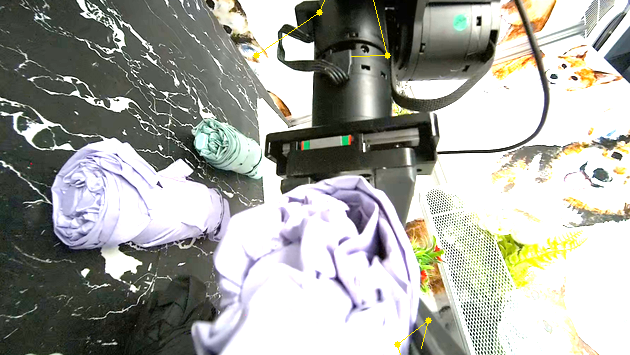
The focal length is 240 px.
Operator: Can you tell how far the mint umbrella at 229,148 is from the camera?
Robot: about 0.331 meters
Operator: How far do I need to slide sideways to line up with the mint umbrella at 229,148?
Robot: left: 0.142 meters
